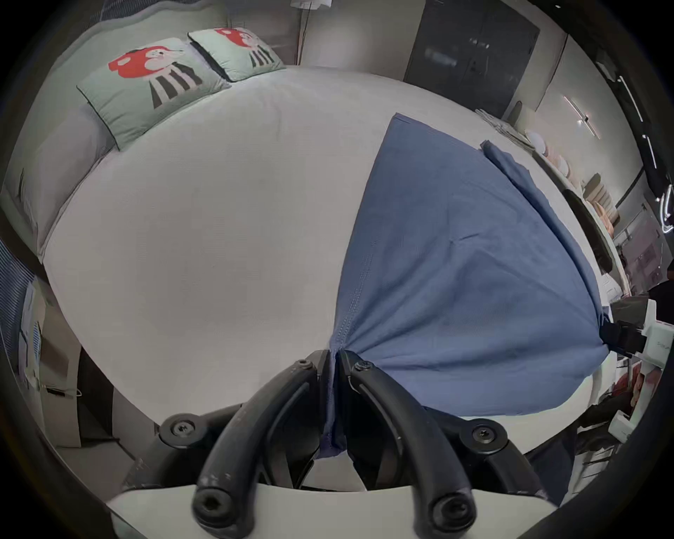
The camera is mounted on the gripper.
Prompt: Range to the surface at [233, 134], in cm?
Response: 22.1

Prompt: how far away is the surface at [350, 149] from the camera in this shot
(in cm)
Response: 22.1

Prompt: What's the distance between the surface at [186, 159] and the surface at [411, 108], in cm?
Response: 52.3

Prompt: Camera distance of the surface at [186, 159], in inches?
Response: 7.5

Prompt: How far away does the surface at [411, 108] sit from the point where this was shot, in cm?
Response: 38.9

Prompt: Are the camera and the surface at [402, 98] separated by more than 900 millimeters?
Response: No

